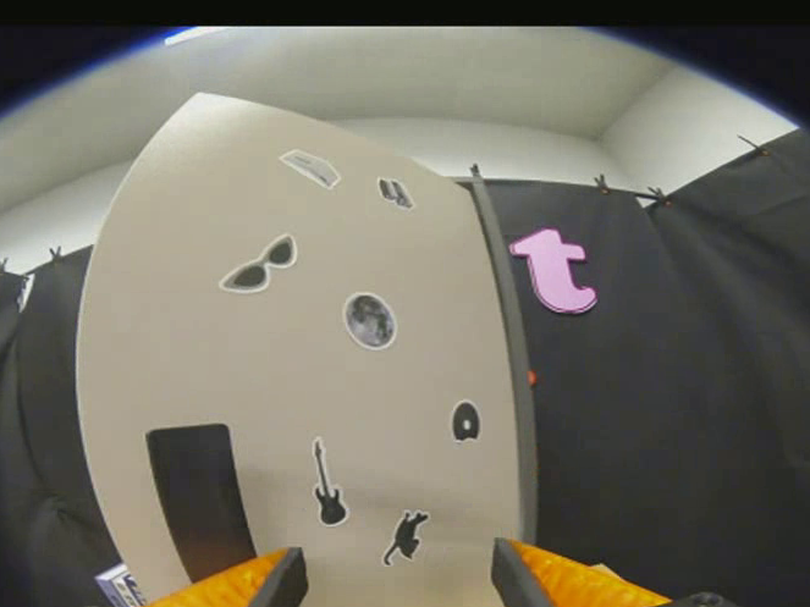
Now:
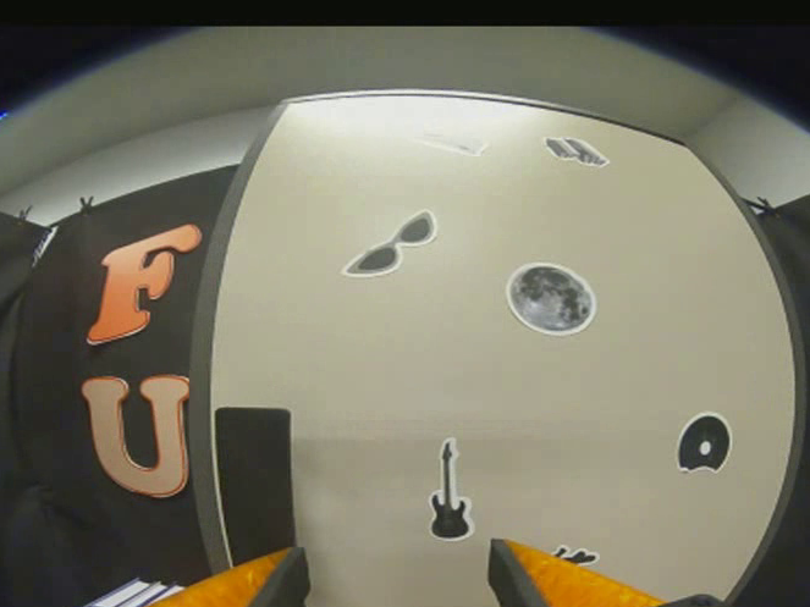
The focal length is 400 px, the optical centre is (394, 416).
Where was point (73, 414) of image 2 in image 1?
[72, 433]
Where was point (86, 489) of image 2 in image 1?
[89, 496]
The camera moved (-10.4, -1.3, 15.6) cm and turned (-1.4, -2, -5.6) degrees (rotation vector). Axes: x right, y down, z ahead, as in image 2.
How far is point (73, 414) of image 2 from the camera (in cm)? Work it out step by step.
Match in image 1: (72, 433)
Lens distortion: too large to triangulate
Depth ~ 63.5 cm
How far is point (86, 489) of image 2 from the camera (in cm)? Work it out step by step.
Match in image 1: (89, 496)
Lens distortion: too large to triangulate
Depth ~ 64.9 cm
